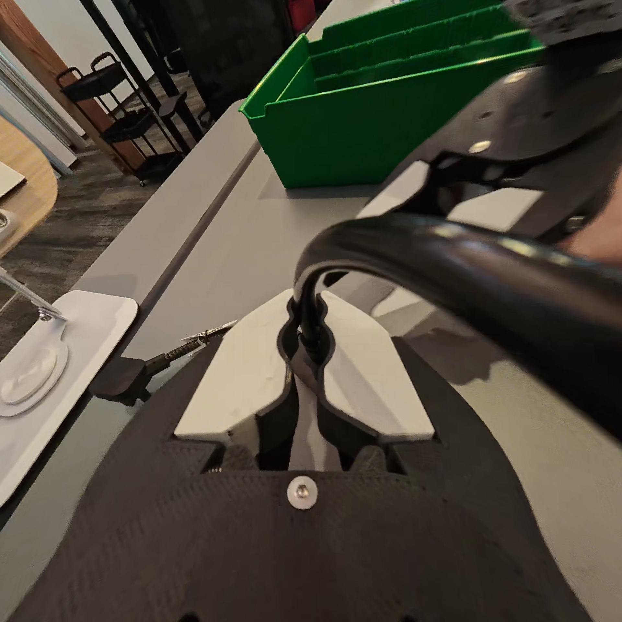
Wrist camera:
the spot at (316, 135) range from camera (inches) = 10.9
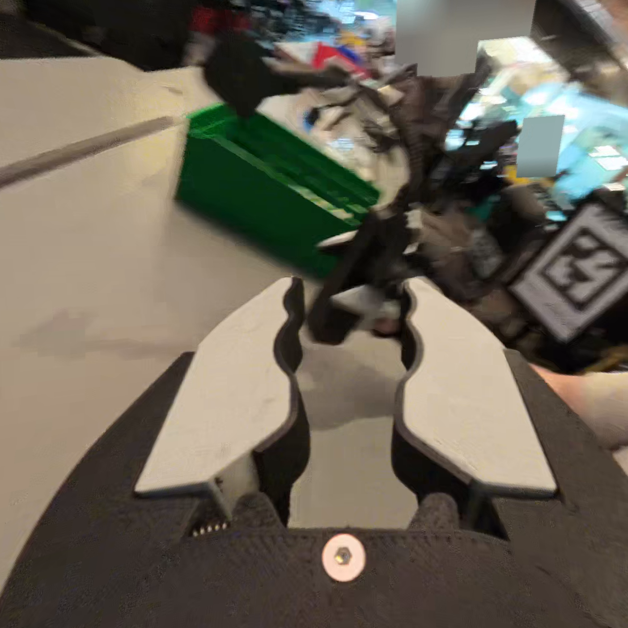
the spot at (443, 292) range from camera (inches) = 11.7
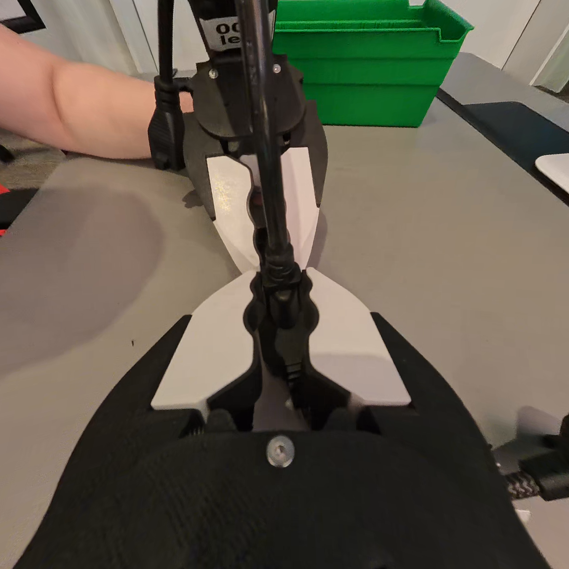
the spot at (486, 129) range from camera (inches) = 13.5
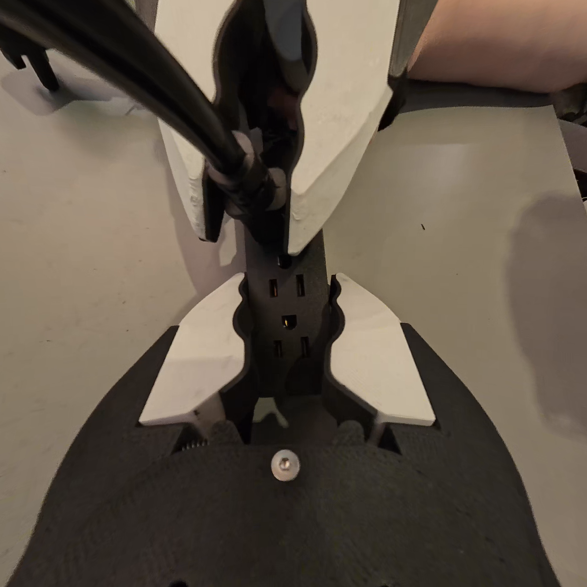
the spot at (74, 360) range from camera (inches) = 4.8
